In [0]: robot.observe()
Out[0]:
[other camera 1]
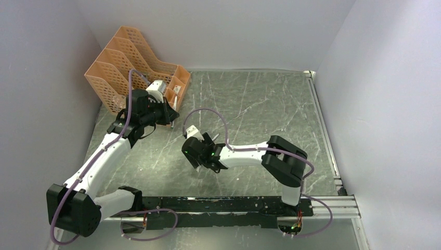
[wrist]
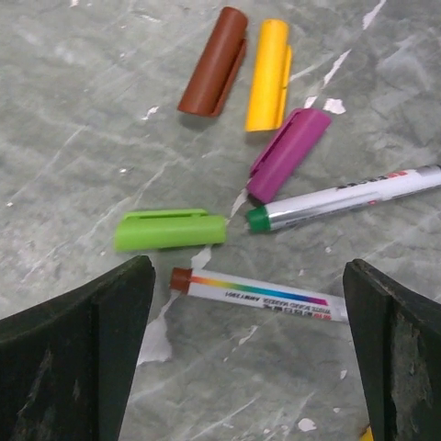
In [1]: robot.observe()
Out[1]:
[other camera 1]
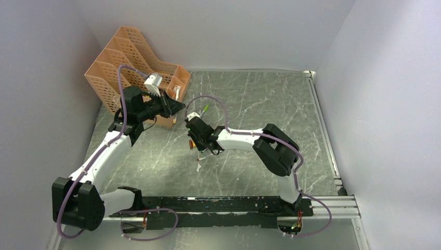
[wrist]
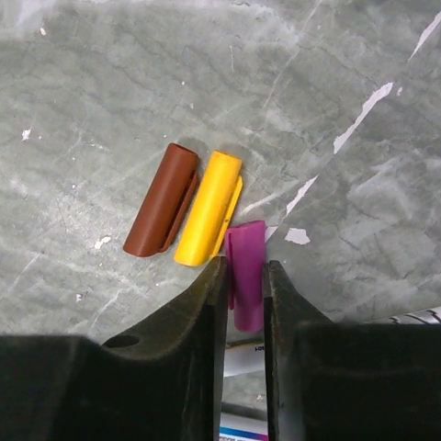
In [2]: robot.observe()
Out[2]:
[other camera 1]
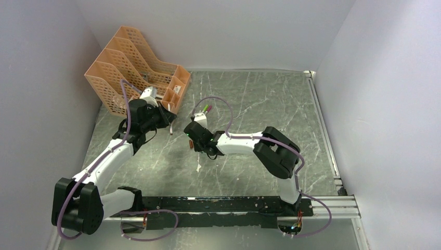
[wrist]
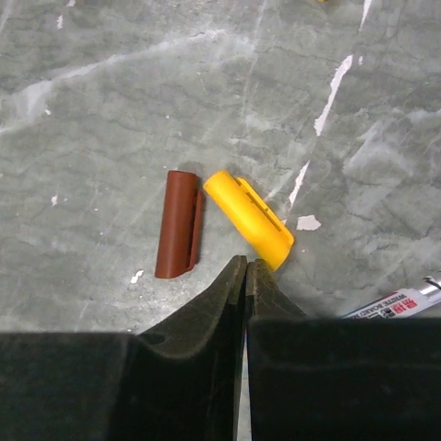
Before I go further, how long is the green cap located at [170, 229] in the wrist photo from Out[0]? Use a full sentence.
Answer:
Measured along its longest side, the green cap located at [170, 229] in the wrist photo from Out[0] is about 4.2 centimeters.
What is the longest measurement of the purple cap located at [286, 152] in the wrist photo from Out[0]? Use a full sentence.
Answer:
The physical length of the purple cap located at [286, 152] in the wrist photo from Out[0] comes to roughly 4.3 centimeters.
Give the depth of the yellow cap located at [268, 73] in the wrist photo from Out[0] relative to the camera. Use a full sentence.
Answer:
The estimated depth of the yellow cap located at [268, 73] in the wrist photo from Out[0] from the camera is 14.9 centimeters.
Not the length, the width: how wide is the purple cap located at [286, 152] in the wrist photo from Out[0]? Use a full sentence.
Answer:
A gripper closing on the purple cap located at [286, 152] in the wrist photo from Out[0] needs an opening of about 1.5 centimeters.
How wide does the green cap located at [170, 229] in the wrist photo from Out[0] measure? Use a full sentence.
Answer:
The green cap located at [170, 229] in the wrist photo from Out[0] is approximately 1.5 centimeters in width.
